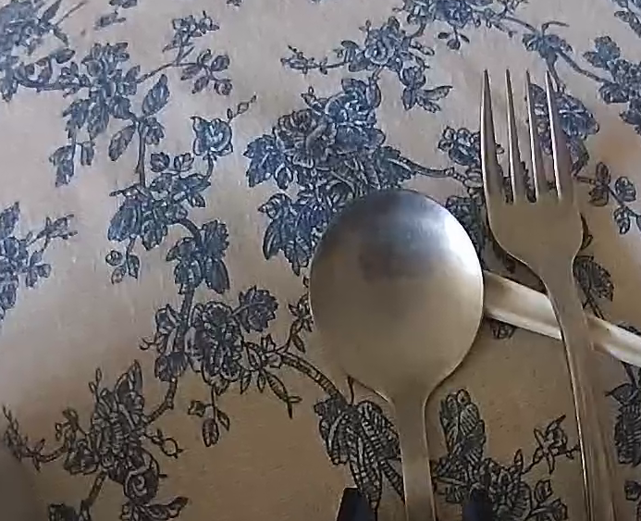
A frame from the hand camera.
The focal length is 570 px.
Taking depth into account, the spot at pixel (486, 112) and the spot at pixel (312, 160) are 2.3 inches apart.
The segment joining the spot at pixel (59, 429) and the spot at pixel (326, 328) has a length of 3.1 inches.
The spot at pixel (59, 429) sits 5.6 inches from the camera.
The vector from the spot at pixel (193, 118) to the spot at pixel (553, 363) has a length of 5.5 inches.
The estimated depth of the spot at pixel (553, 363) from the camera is 5.3 inches.
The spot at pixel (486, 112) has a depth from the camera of 7.1 inches.
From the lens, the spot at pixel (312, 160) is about 6.8 inches away.
